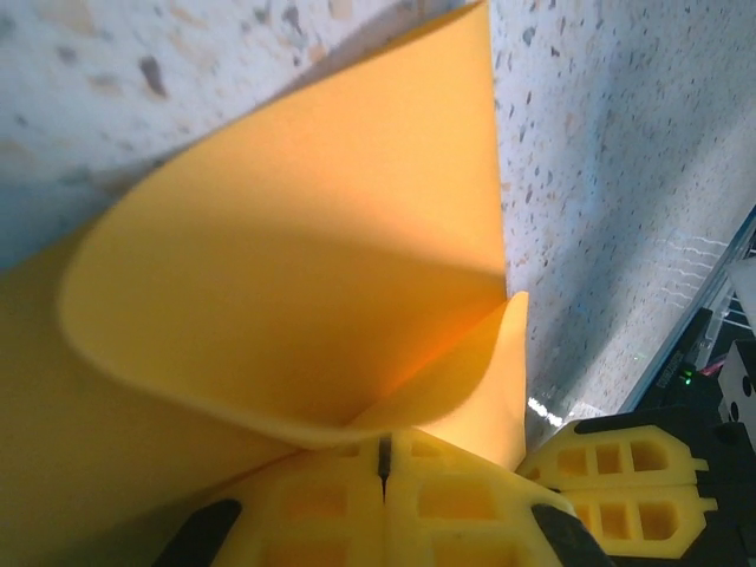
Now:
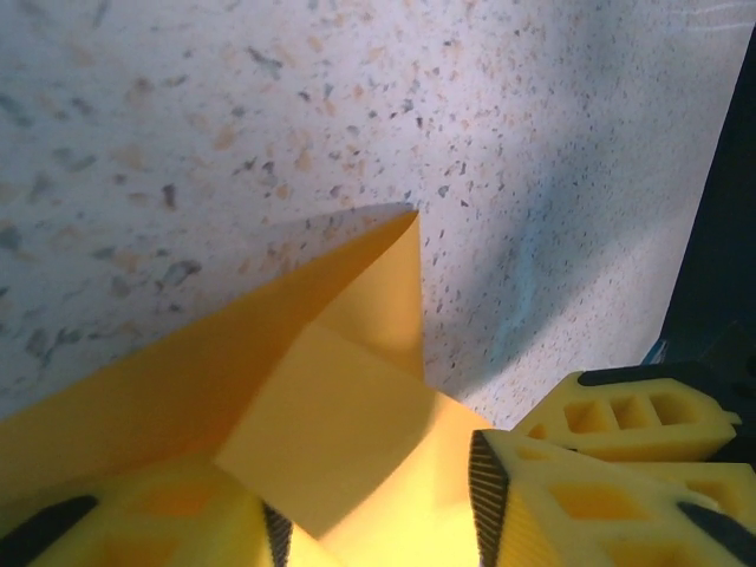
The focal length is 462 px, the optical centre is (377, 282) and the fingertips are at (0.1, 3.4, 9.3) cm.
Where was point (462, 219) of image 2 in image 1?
[552, 74]
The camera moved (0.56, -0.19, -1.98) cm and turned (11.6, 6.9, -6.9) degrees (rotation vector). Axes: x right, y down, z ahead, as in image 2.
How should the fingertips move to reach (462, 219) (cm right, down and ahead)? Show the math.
Match in image 1: (552, 74)
Lens distortion: small
Corrected for the turn = (552, 74) rotated by (-11.6, -6.9, 6.9) degrees = (498, 200)
Parallax in x = 498 - 462 = 36 px
Pixels from centre = 498 - 377 = 121 px
Depth = (focal length * move right - pixels from centre * move ahead) / parallax = (462 * 0.56 - 121 * (-1.98)) / 36 = (258.72 - (-239.58)) / 36 = 498.3 / 36 = 13.8 cm
Right of the camera = (x - centre x) * depth / focal length = (462 - 377) * 13.8 / 462 = 2.5 cm
Down from the camera = (y - centre y) * depth / focal length = (219 - 282) * 13.8 / 462 = -1.9 cm
From the fingertips = (right, down, depth) - fingertips = (2.5, -1.9, 13.8) - (0.1, 3.4, 9.3) = (2.4, -5.3, 4.5) cm
Between the fingers? no
